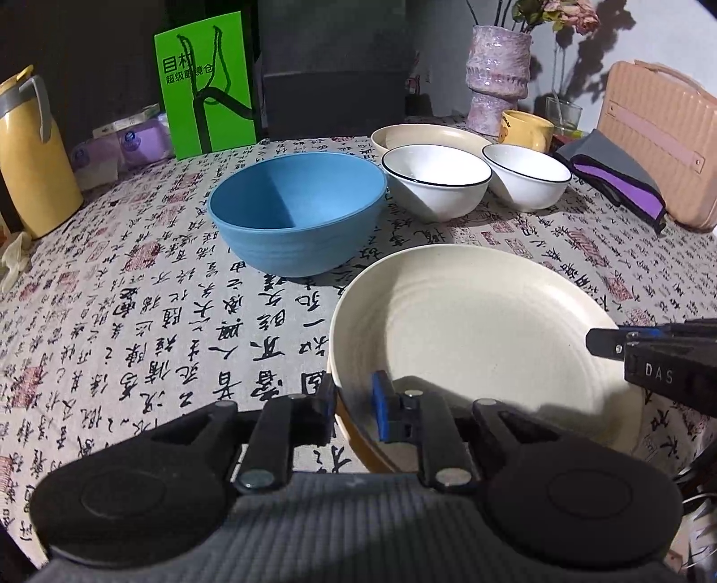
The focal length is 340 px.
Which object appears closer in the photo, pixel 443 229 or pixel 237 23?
pixel 443 229

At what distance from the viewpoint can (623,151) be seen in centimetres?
43.0

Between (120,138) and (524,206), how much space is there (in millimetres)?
768

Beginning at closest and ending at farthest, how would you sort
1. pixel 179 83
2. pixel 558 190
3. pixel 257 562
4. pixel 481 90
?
1. pixel 257 562
2. pixel 558 190
3. pixel 179 83
4. pixel 481 90

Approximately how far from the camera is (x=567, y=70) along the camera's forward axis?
682 mm

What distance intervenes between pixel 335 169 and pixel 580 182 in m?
0.439

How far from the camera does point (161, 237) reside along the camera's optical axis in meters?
0.361

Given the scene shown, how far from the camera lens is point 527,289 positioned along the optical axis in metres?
0.239

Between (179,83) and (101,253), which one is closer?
(101,253)

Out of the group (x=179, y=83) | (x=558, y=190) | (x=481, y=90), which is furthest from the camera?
(x=481, y=90)

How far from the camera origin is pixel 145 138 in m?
0.550

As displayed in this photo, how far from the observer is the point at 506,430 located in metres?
0.073

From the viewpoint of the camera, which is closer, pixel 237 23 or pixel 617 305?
pixel 617 305

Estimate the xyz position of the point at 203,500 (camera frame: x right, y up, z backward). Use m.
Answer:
(-0.027, -0.036, -0.047)

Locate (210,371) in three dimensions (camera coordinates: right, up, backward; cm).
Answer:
(-10.8, -5.4, -22.5)

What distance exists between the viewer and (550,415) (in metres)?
0.175

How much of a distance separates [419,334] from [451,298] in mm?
44

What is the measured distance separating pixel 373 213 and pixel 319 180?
114 mm

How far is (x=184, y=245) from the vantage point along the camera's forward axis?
346 mm

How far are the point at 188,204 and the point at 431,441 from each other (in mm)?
466

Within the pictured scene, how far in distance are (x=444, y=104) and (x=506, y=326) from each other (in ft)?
6.031

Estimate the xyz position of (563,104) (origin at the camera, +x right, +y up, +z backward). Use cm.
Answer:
(48.0, 45.0, -57.2)

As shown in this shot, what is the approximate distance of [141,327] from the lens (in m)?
0.256
